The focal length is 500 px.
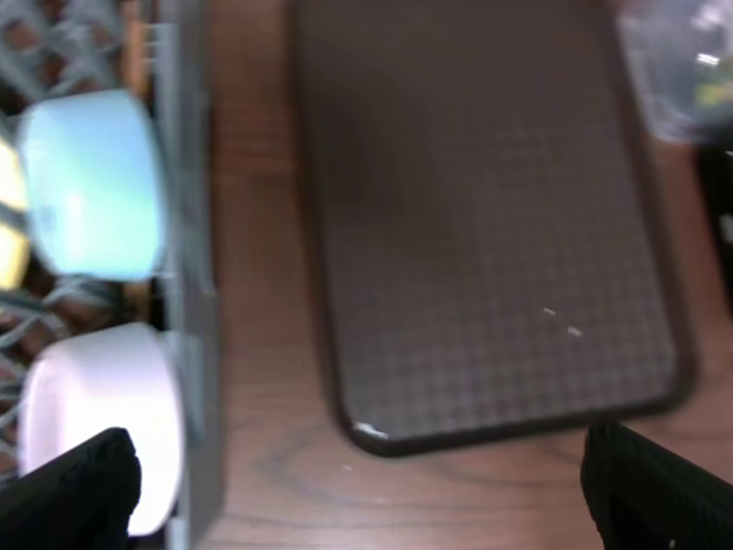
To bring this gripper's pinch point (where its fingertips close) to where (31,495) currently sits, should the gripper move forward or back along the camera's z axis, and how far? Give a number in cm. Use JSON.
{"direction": "back", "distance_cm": 2.3}

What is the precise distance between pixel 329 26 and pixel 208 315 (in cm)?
26.2

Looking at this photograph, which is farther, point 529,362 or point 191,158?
point 529,362

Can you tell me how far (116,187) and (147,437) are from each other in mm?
128

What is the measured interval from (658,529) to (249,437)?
0.316 metres

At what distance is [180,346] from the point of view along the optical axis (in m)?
0.267

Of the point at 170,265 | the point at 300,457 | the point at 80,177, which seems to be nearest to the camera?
the point at 80,177

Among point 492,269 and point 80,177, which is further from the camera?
point 492,269

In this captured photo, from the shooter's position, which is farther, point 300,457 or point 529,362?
point 529,362

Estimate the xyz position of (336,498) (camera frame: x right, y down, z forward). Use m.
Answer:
(-0.022, 0.161, 0.355)

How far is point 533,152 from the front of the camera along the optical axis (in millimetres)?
424

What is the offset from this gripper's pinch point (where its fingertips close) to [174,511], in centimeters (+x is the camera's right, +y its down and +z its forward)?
(-9.6, 8.8, 15.7)

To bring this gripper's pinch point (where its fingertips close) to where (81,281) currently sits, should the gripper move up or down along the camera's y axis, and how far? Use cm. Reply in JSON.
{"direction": "up", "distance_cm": 3.0}

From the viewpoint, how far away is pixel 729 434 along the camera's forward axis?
40.6 centimetres

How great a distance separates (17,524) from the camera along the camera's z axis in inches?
2.71

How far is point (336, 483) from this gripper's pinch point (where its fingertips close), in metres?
0.287

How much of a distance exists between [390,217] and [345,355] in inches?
4.46

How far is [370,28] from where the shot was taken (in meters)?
0.423

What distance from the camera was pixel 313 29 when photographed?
416mm

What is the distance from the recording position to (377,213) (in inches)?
15.51

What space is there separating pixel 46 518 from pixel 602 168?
1.491 feet

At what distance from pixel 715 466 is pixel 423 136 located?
35.3 centimetres

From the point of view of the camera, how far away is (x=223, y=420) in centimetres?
35.3

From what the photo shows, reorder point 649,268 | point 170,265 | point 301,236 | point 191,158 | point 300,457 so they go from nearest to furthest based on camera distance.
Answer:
point 170,265
point 191,158
point 300,457
point 301,236
point 649,268

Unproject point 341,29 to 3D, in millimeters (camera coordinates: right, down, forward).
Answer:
(-22, -208, 419)

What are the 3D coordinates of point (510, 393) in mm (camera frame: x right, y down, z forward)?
(111, 91, 385)

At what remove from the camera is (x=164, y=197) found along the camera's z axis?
0.274 meters
